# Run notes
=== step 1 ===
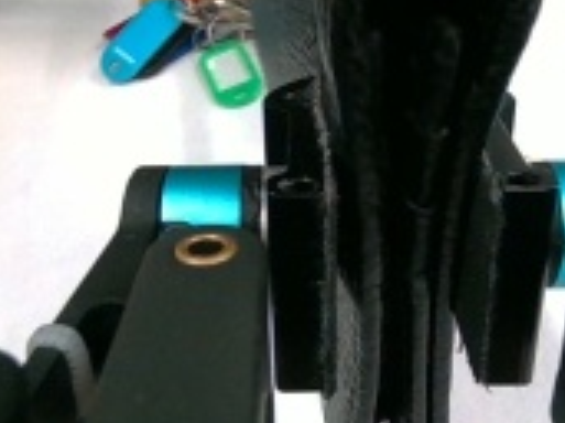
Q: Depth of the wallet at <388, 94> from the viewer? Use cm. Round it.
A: About 8 cm from the camera.
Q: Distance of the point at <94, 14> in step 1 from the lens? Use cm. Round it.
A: About 38 cm from the camera.
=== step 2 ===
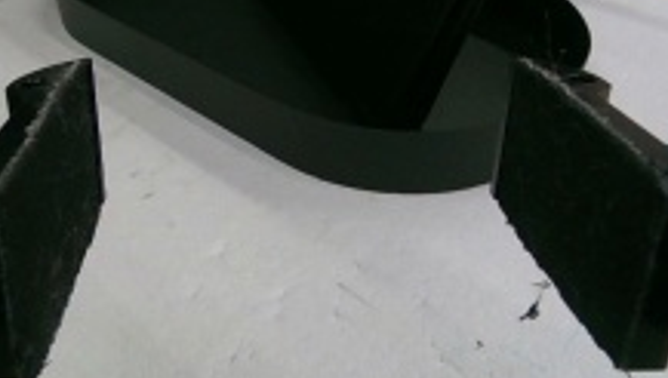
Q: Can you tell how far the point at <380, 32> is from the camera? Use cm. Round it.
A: I'd say 28 cm.
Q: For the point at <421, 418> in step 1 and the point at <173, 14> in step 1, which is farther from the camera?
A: The farther one is the point at <173, 14> in step 1.
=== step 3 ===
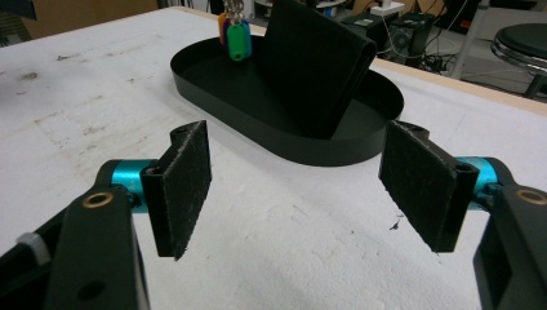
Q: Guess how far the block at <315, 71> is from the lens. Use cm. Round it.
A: Approximately 27 cm.
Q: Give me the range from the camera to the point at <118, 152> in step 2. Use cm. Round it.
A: It's 27 cm away.
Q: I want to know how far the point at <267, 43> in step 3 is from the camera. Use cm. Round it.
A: Somewhere near 36 cm.
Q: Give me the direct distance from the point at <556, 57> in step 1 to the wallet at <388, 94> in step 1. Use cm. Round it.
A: approx 24 cm
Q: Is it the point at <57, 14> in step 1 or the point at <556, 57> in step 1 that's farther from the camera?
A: The point at <57, 14> in step 1.
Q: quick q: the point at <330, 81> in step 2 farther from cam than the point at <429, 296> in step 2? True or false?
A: True
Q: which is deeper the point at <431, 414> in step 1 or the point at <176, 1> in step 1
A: The point at <176, 1> in step 1 lies farther out.
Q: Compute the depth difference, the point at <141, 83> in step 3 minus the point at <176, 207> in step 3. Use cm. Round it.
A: Just about 29 cm.
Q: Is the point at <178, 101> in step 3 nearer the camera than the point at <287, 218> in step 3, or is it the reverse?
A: Closer: the point at <287, 218> in step 3
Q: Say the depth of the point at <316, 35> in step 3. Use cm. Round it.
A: The camera is 27 cm from the point at <316, 35> in step 3.
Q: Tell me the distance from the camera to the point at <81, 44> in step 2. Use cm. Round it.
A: Its depth is about 33 cm.
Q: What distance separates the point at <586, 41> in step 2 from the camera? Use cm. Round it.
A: 28 cm from the camera.
